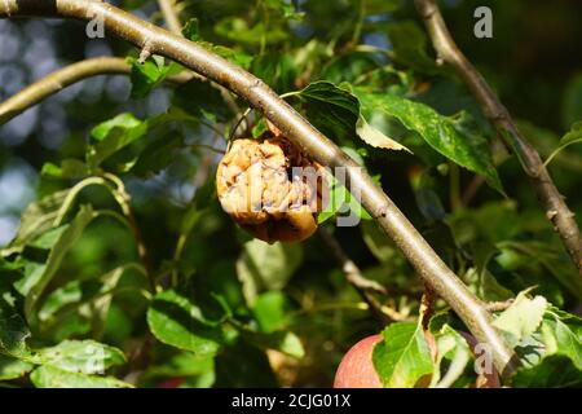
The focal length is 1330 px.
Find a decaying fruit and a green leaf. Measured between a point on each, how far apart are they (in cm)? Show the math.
Decaying fruit: at (270, 188), depth ~ 64.7 cm
Green leaf: at (435, 131), depth ~ 67.5 cm
Gap in the image plane ~ 8.8 cm
Depth gap = 67.5 - 64.7 = 2.8 cm
Straight-line distance = sqrt(gap in the image plane**2 + depth gap**2) = sqrt(8.8**2 + 2.8**2) = 9.2 cm
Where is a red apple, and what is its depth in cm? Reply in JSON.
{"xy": [358, 366], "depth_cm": 63.3}
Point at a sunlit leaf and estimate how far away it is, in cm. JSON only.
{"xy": [71, 379], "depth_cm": 67.6}
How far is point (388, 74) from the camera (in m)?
0.84
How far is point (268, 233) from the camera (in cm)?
65.9
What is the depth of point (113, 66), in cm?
75.8
